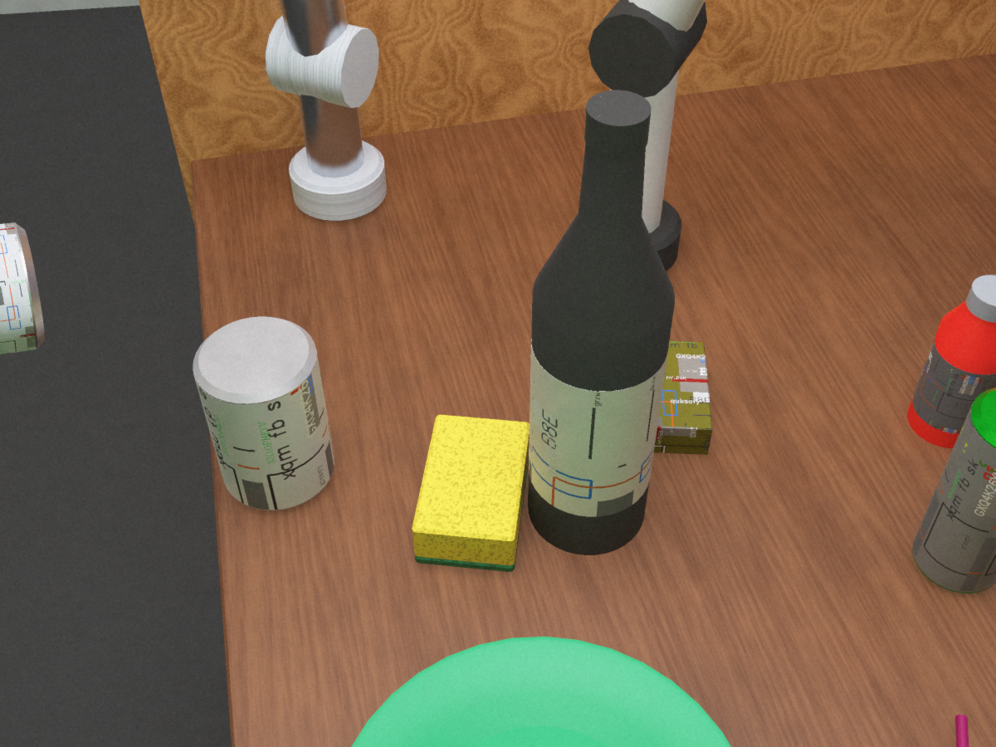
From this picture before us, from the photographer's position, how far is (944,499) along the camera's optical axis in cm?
66.0

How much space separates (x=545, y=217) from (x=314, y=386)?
33.2 centimetres

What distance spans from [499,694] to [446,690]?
0.098 ft

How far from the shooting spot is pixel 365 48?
874 mm

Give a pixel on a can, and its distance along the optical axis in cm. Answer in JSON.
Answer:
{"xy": [266, 412], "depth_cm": 67.2}

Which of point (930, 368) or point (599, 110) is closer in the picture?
point (599, 110)

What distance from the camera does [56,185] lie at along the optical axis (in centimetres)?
229.0

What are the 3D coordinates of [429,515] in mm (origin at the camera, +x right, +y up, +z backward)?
(-42, -87, -696)

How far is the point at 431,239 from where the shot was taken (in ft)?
3.071

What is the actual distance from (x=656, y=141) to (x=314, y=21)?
0.865ft

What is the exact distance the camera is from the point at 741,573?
70.8 centimetres

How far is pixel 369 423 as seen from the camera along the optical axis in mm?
795

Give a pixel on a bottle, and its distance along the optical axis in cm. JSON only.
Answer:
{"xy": [599, 346], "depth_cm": 58.6}

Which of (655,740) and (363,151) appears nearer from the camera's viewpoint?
(655,740)

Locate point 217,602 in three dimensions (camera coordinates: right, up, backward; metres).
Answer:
(-0.394, -0.322, -1.607)

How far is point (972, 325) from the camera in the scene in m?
0.714

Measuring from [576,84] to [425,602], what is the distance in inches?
21.67

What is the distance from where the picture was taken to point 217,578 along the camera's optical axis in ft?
5.362

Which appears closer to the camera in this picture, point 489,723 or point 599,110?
point 599,110
